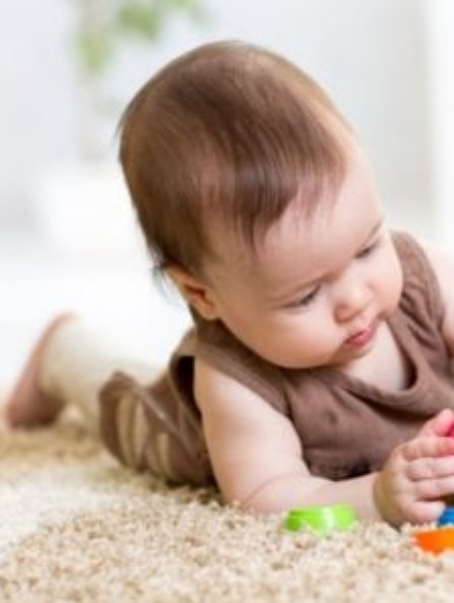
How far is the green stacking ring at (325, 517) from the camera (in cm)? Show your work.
Endpoints: (283, 522), (357, 517)
Actual span ≈ 4.6 cm
Span in pixels = sqrt((357 - 283)^2 + (522 - 517)^2) = 74 px
Focal length ≈ 2430 px
Depth = focal length * actual span / span in pixels = 2430 * 4.6 / 74 = 151.1 cm
